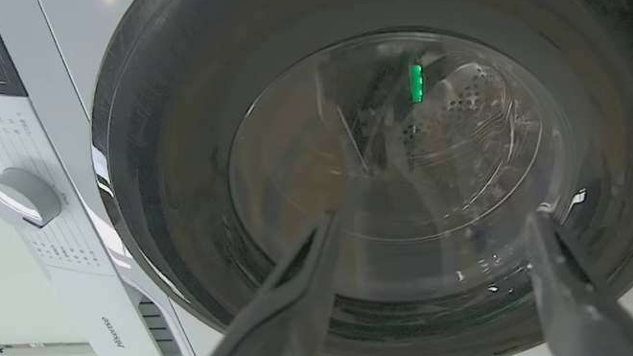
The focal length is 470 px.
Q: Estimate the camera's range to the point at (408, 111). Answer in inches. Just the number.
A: 16.6
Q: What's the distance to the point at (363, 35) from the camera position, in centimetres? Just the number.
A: 32.9
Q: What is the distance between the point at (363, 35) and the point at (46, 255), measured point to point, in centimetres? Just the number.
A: 41.2
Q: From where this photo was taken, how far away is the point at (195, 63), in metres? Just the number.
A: 0.345
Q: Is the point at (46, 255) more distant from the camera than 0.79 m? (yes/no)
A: no
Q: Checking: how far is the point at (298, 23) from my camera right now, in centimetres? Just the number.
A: 32.7
